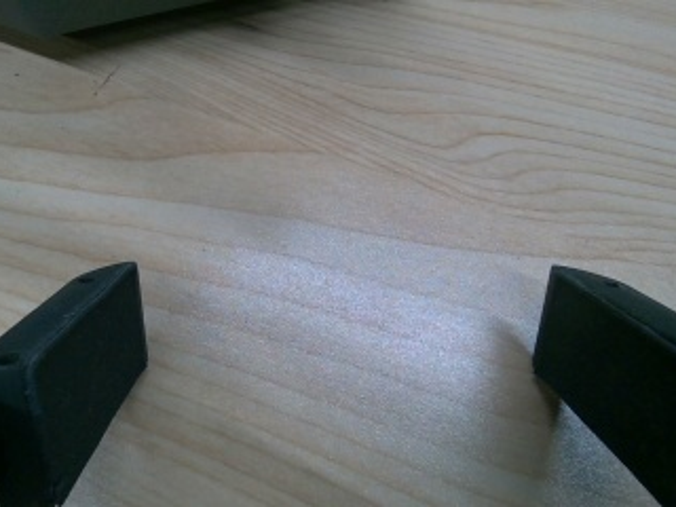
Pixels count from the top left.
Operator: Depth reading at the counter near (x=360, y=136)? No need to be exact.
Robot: around 13 cm
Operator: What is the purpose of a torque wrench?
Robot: A torque wrench is used to tighten a fastener to a specified torque.
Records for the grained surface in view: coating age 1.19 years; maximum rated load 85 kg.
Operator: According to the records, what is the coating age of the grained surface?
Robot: 1.19 years
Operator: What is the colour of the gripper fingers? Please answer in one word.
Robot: Black
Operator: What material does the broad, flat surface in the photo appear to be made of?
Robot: The surface appears to be made of wood.
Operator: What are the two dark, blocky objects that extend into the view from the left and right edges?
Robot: They are the fingers of a gripper.
